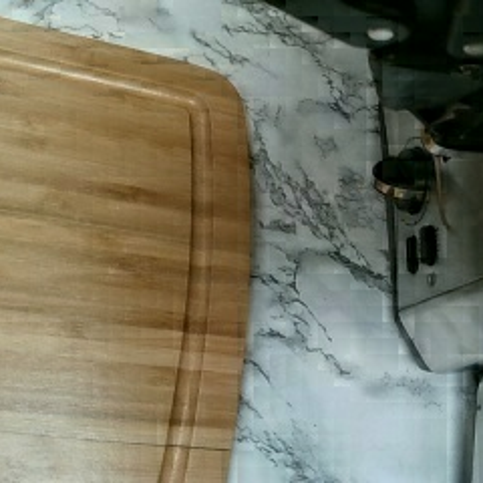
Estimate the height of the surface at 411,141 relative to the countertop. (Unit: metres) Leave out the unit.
0.052
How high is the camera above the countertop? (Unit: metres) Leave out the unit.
0.281
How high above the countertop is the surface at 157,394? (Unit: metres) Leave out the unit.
0.018
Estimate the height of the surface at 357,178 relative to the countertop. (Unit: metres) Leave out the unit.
0.000
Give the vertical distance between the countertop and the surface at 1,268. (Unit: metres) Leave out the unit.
0.019
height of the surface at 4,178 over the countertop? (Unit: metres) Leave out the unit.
0.019
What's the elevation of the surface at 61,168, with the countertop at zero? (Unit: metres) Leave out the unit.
0.019
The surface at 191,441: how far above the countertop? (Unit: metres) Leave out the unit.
0.018
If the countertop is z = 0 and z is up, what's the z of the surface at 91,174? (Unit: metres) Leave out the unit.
0.019
